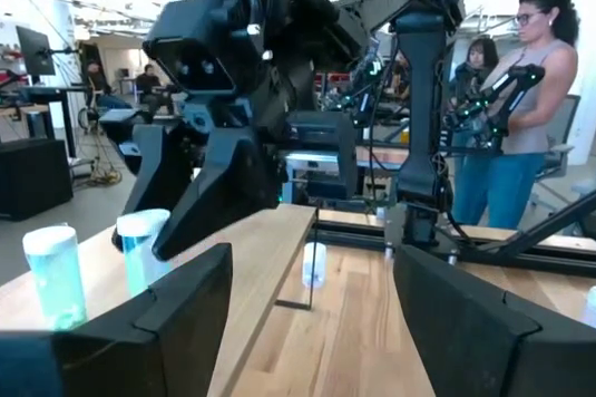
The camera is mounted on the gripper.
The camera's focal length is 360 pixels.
<question>How far should you strafe to line up with the pale bluish bottle near [51, 241]?
Options: right by 14.6 centimetres | left by 14.6 centimetres</question>
<answer>left by 14.6 centimetres</answer>
<question>What is the depth gap between the gripper fingertips and the pale bluish bottle near [51, 241], along the approach direction only?
Options: 4.8 centimetres | 8.8 centimetres</question>
<answer>8.8 centimetres</answer>
